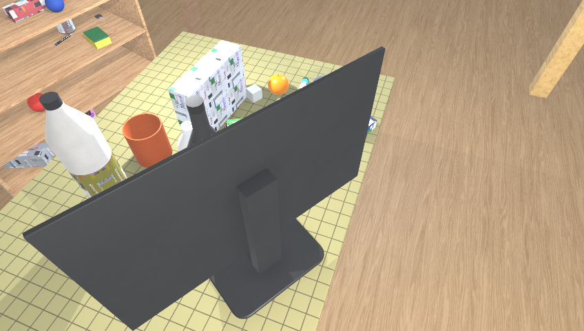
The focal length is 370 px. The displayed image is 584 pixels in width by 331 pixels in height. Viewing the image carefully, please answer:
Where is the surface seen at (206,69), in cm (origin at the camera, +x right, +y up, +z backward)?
(-20.7, 23.1, -89.7)

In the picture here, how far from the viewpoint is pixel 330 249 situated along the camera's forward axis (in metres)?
0.783

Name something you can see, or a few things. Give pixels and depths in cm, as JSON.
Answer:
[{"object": "mug", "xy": [151, 145], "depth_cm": 86.8}, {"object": "box", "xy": [213, 84], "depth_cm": 90.6}, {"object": "bottle", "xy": [80, 146], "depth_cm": 66.5}, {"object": "monitor", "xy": [220, 205], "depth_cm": 54.9}]

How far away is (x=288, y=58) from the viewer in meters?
1.212

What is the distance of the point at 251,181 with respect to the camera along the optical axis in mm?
549

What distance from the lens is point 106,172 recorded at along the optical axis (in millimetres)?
740

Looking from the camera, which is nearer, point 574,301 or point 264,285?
point 264,285

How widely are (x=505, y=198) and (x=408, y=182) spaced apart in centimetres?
47.5

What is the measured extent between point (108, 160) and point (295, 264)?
0.426 m

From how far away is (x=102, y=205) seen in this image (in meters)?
0.403

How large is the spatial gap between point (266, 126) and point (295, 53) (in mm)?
2257

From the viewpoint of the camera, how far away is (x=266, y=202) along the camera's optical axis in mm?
576

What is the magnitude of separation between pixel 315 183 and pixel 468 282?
47.90 inches

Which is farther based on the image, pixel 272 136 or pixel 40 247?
pixel 272 136

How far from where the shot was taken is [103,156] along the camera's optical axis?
71.9 cm

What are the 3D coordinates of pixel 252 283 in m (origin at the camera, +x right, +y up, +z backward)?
(-0.078, -0.231, -0.728)

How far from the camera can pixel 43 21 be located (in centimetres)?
124.7

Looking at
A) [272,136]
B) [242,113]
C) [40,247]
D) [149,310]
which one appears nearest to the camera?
[40,247]
